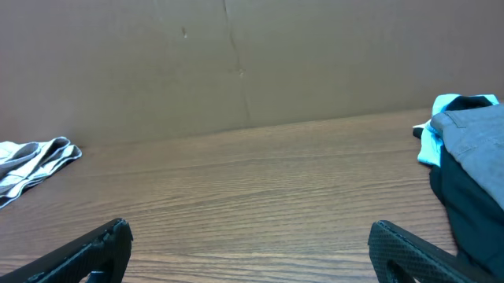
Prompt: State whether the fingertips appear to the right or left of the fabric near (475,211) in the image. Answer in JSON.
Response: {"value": "left"}

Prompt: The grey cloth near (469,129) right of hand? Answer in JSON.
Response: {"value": true}

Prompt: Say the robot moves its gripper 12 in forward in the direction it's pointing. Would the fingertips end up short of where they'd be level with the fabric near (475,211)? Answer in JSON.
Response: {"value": false}

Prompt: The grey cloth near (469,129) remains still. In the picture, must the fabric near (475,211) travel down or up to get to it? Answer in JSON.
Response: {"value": "up"}

